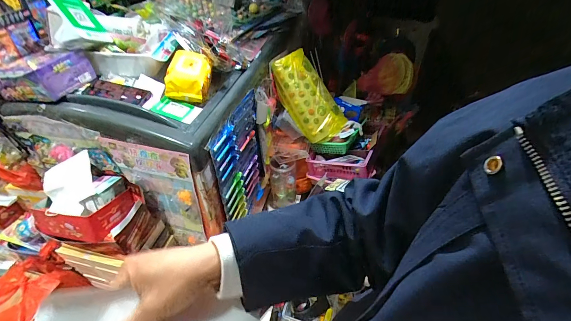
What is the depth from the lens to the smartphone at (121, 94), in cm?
84.5
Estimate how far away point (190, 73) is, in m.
0.870
